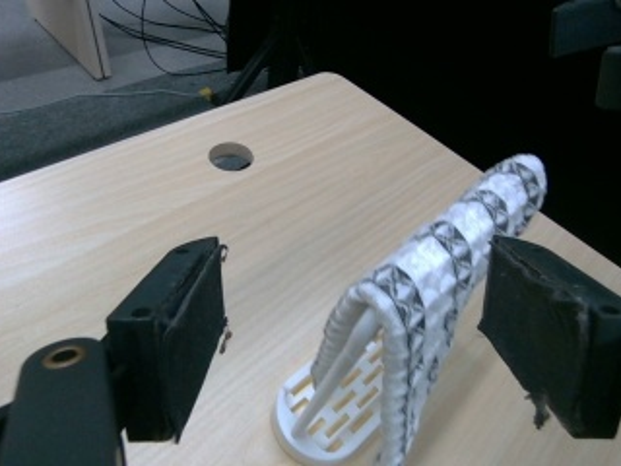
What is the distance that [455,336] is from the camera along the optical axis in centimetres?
36.7

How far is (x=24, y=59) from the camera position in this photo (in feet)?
5.17

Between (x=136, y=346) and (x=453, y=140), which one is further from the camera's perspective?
(x=453, y=140)

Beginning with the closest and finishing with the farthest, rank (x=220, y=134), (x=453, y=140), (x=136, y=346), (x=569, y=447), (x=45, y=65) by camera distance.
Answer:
(x=136, y=346), (x=569, y=447), (x=220, y=134), (x=453, y=140), (x=45, y=65)

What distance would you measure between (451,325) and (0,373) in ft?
0.98

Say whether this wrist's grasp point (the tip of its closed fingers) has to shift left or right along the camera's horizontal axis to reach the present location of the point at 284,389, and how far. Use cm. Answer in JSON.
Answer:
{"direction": "left", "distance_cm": 3.1}

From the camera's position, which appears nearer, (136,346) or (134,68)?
(136,346)

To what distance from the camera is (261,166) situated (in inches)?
18.51

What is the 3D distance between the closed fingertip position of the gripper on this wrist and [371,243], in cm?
31.3

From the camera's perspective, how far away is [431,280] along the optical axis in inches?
6.10

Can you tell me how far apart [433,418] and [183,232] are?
0.873ft

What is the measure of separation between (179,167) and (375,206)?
213 mm

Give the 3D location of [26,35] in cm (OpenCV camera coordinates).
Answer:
(-111.3, -77.3, 167.1)

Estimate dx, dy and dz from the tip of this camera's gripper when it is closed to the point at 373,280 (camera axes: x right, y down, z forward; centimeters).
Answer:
(1.0, 0.9, 3.7)

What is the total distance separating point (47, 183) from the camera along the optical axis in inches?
16.01

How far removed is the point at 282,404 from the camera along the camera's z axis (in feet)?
0.93

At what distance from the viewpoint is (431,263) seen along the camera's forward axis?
0.16m

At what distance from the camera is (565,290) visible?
0.238 ft

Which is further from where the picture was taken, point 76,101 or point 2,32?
point 2,32

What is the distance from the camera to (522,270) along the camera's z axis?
0.273 feet

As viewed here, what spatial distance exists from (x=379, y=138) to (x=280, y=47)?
1.00 meters

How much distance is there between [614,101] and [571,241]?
0.36m

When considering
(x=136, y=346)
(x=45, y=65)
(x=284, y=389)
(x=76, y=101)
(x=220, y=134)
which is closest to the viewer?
(x=136, y=346)

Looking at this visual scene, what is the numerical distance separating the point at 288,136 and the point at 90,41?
132.7 cm

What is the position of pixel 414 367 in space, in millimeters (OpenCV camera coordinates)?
(40, 51, 159)

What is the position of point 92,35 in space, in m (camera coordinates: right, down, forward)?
(-0.743, -0.673, 1.449)

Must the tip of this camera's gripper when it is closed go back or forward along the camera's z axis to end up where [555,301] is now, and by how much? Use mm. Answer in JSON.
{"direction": "back", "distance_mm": 41}
